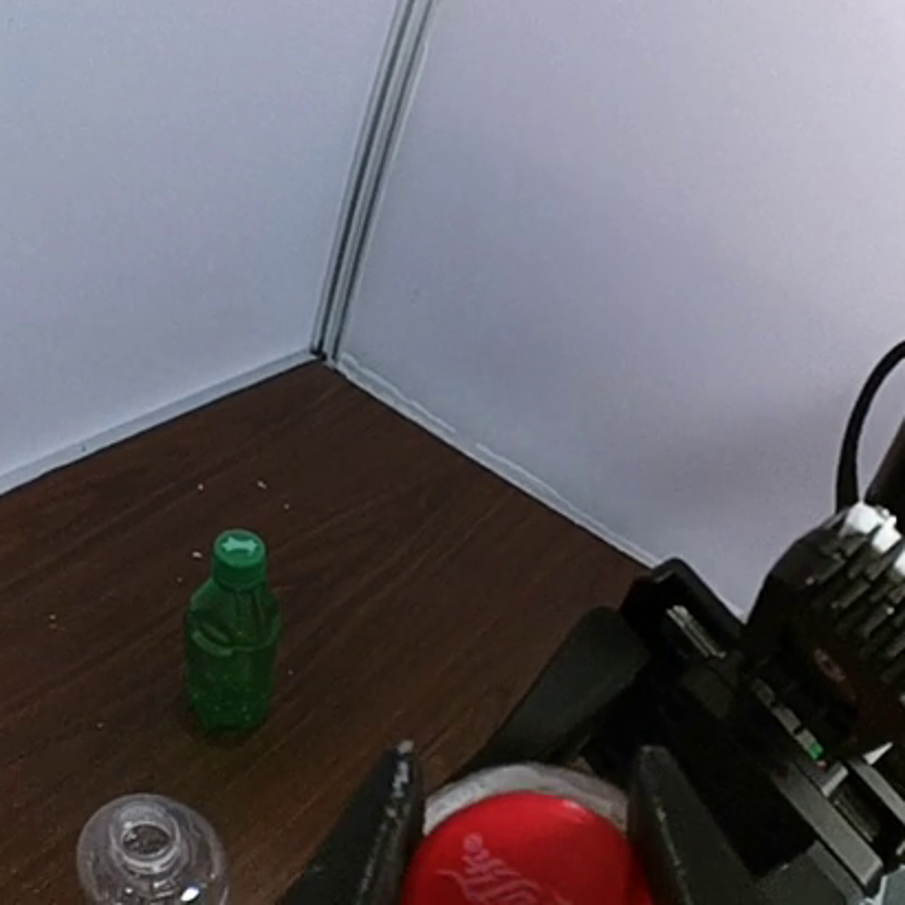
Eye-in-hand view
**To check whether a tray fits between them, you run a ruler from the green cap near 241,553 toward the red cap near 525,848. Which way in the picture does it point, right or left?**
right

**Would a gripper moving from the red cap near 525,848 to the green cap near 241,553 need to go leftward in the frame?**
yes

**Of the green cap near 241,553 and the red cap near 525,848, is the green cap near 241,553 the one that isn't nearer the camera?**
yes

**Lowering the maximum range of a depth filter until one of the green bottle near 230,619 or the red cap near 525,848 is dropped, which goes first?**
the green bottle

